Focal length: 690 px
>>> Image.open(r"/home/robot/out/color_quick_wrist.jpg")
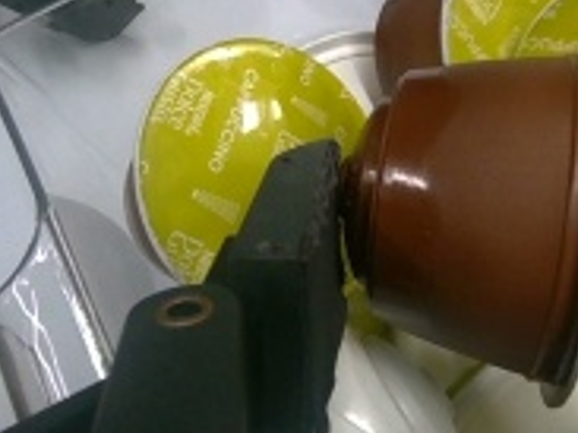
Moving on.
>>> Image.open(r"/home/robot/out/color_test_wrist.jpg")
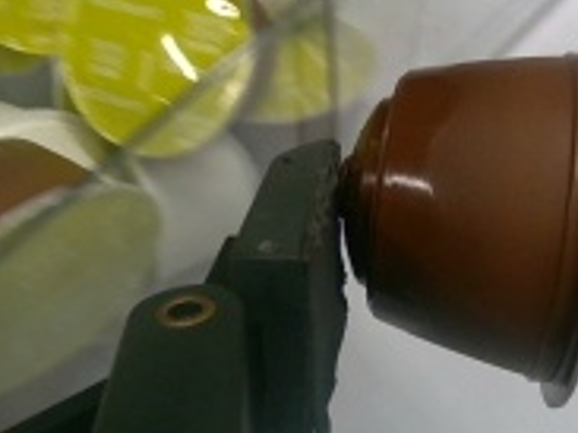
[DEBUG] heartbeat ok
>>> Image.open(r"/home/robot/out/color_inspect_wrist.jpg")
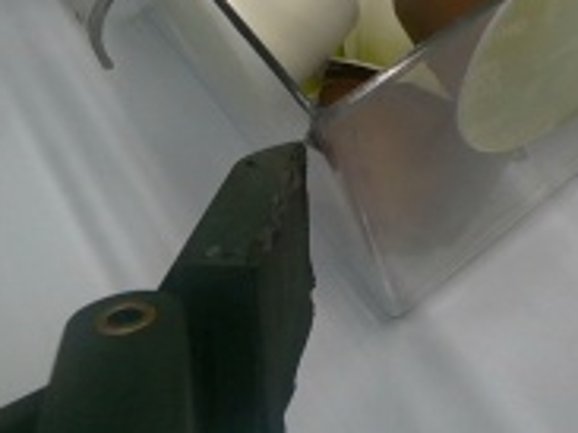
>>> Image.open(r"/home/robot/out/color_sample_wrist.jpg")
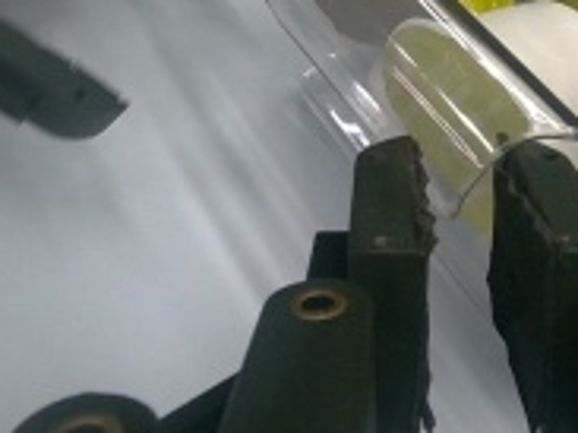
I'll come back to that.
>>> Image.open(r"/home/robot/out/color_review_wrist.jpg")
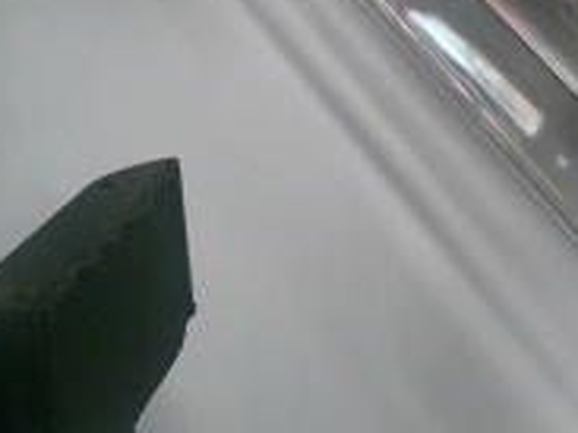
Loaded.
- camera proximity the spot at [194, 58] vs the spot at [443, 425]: the spot at [443, 425]
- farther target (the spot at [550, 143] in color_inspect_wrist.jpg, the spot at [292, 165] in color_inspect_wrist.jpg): the spot at [550, 143] in color_inspect_wrist.jpg
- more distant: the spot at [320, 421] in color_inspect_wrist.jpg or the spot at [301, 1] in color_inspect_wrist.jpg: the spot at [320, 421] in color_inspect_wrist.jpg
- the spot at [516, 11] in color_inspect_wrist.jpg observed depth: 0.098 m
